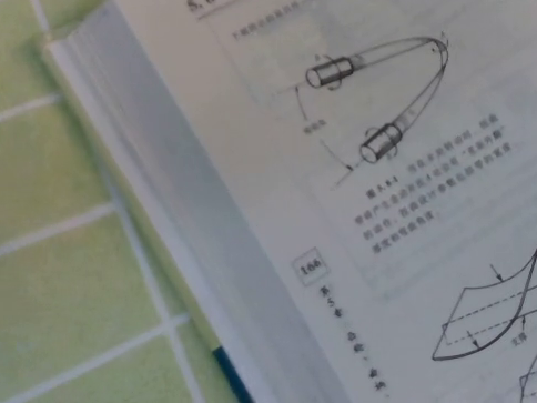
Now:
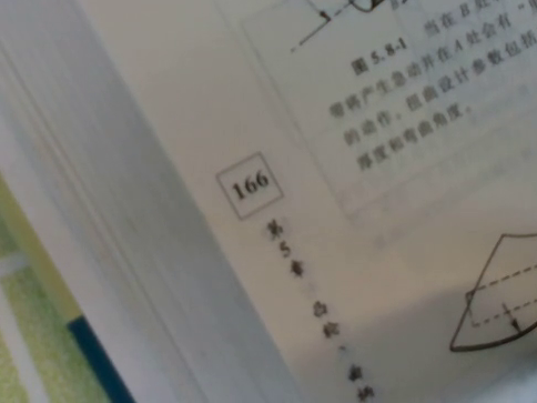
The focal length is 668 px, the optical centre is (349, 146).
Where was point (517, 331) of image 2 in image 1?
[477, 347]
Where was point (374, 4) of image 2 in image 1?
[377, 158]
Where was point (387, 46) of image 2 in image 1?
[386, 181]
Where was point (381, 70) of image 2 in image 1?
[383, 195]
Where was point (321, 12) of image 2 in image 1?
[347, 166]
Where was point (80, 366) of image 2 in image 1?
[220, 383]
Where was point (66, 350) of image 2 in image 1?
[212, 373]
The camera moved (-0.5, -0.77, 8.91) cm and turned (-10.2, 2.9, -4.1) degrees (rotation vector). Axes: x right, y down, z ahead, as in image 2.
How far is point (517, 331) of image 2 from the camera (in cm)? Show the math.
Match in image 1: (477, 347)
Lens distortion: small
With the camera's turn undone = (477, 347) rotated by (10.2, -2.9, 4.1) degrees = (428, 229)
Disparity in y = 229 − 331 = -102 px
Pixels from centre = 229 − 146 = 83 px
Depth = (focal length × move down − pixels from centre × move ahead) ÷ disparity = (668 × (-0.77) − 83 × 8.91) ÷ (-102) = (-514.36 − 739.53) ÷ (-102) = -1253.89 ÷ (-102) = 12.3 cm
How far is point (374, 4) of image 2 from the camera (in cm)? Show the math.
Match in image 1: (377, 158)
Lens distortion: small
With the camera's turn undone = (377, 158) rotated by (10.2, -2.9, 4.1) degrees = (347, 39)
Disparity in y = 39 − 4 = 35 px
Pixels from centre = 39 − 146 = -107 px
Depth = (focal length × move down − pixels from centre × move ahead) ÷ disparity = (668 × (-0.77) − (-107) × 8.91) ÷ 35 = (-514.36 − (-953.37)) ÷ 35 = 439.01 ÷ 35 = 12.5 cm
